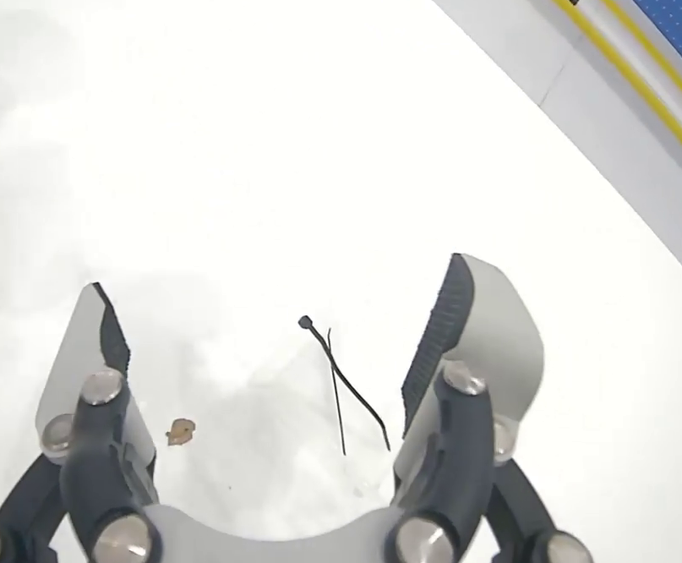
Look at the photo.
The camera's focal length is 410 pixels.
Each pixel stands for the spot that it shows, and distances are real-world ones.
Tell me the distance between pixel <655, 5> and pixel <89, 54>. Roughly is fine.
206cm

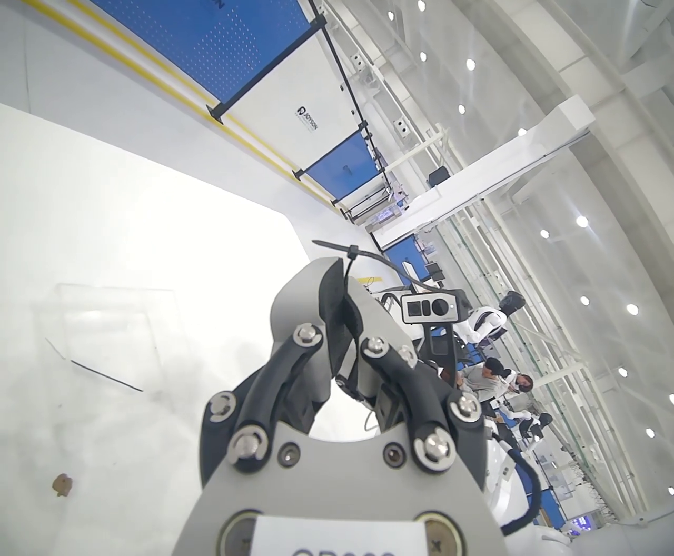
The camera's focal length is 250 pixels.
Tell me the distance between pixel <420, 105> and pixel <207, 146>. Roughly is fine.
478cm

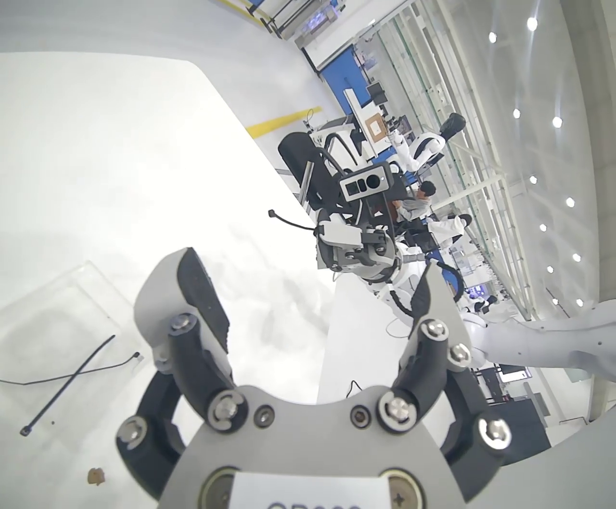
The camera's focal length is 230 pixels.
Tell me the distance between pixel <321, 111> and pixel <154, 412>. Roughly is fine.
469cm

